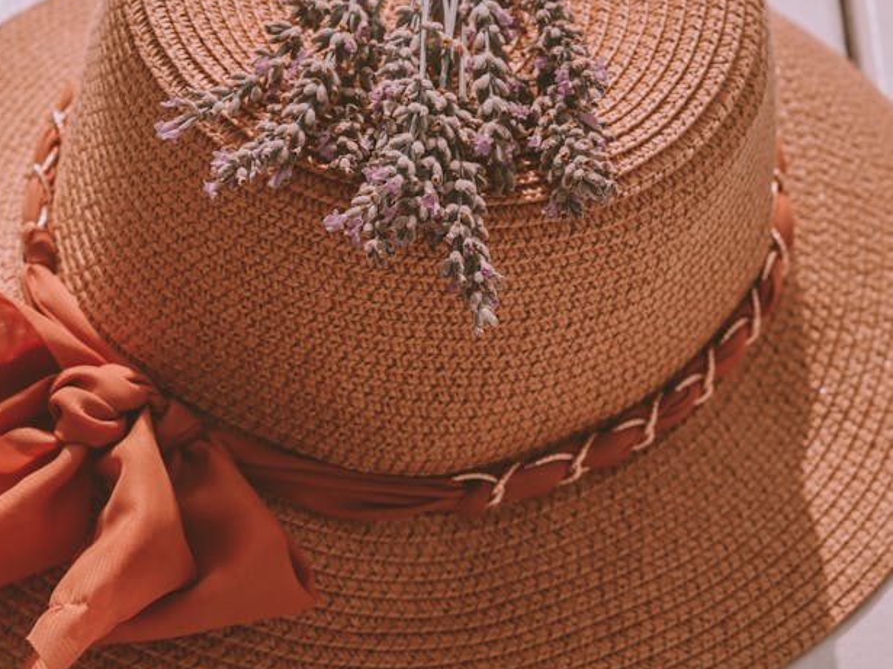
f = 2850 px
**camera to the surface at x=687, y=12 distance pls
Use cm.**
68.5 cm

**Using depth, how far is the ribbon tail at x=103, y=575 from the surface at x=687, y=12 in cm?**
19.2 cm

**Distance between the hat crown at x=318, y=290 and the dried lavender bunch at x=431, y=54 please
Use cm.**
6.0 cm

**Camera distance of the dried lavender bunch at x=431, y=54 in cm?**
65.3 cm

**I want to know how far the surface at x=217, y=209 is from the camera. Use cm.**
65.4 cm

